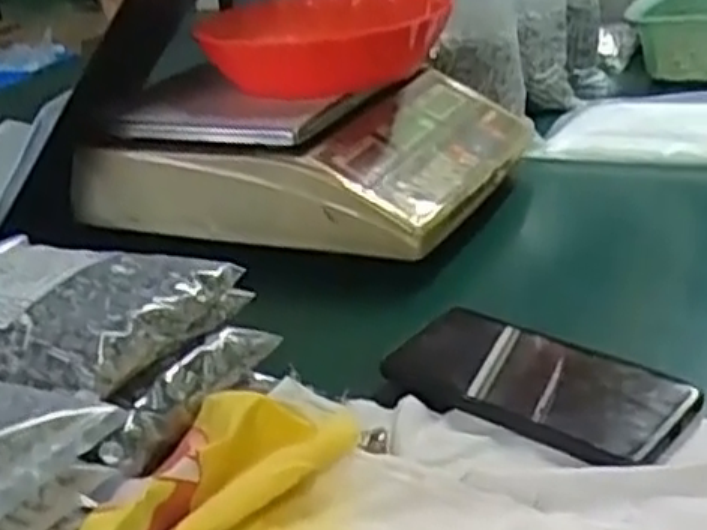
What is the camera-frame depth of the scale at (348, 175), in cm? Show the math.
Opposite edges: (78, 221), (526, 119)
Real size parallel to the image plane ≈ 40.8 cm
Size in pixels = √((526 − 78)² + (221 − 119)²) = 459 px
Focal length ≈ 950 px
Distance from the camera = focal length × real size ÷ size in pixels = 950 × 40.8 ÷ 459 = 84.4 cm
